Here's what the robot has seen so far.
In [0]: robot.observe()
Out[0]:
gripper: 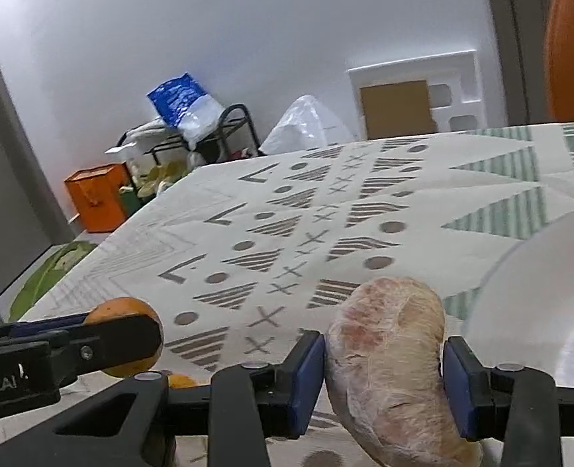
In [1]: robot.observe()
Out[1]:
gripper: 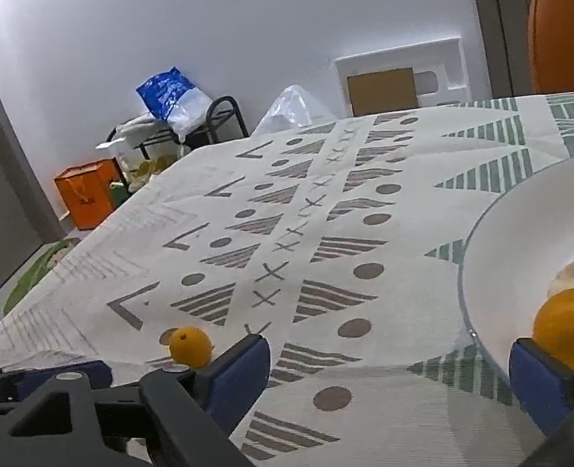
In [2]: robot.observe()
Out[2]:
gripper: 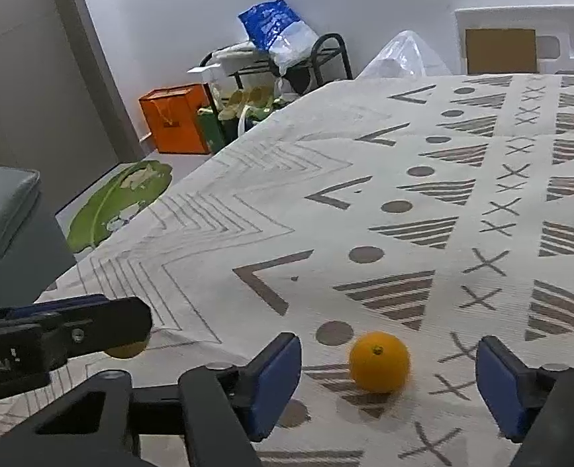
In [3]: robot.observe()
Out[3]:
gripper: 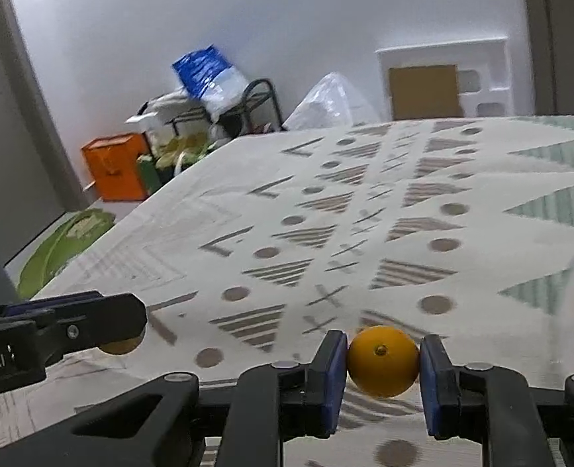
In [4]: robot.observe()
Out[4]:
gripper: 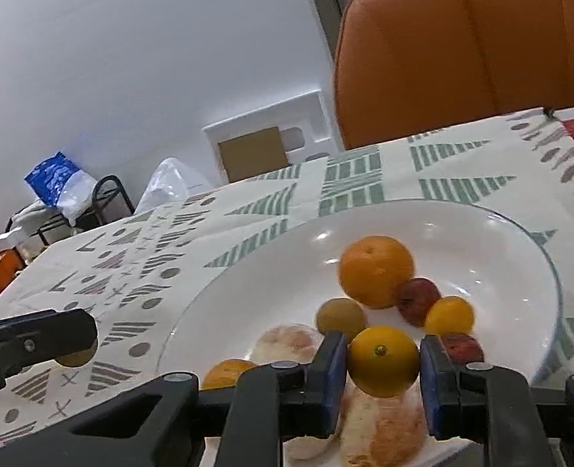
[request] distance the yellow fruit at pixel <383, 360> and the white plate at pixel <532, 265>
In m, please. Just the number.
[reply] 0.131
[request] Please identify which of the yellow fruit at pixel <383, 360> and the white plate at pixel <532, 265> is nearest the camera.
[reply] yellow fruit
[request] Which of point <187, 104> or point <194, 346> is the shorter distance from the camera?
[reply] point <194, 346>
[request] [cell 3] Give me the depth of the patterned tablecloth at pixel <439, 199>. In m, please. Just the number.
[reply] 0.349
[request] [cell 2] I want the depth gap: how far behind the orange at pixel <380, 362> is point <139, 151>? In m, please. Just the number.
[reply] 2.636
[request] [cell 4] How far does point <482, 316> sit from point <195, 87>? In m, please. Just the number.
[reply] 1.725
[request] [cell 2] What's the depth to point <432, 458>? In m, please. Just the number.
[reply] 0.163
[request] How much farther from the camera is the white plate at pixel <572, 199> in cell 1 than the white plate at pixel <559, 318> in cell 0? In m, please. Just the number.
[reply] 0.032
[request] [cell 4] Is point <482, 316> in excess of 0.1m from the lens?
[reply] yes
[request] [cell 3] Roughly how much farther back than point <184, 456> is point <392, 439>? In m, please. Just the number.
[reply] 0.123
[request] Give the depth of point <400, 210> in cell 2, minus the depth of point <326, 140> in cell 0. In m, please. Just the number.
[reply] -1.383
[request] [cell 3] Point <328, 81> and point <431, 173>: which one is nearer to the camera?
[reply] point <431, 173>
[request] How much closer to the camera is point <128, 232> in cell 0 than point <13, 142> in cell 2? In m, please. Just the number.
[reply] 1.767
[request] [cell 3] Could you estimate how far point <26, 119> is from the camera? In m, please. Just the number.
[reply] 2.545
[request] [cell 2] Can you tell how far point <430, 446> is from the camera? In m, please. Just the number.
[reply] 0.167
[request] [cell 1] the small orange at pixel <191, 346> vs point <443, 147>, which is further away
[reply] point <443, 147>
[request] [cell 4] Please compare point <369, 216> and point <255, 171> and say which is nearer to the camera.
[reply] point <369, 216>
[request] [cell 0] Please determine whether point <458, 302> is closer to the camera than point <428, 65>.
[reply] yes
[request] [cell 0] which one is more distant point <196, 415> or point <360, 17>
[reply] point <360, 17>
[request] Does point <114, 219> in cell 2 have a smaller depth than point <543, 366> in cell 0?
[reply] no
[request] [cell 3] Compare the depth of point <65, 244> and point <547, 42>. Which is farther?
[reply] point <65, 244>
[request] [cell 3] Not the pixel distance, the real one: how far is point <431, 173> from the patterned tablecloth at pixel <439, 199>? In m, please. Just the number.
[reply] 0.045
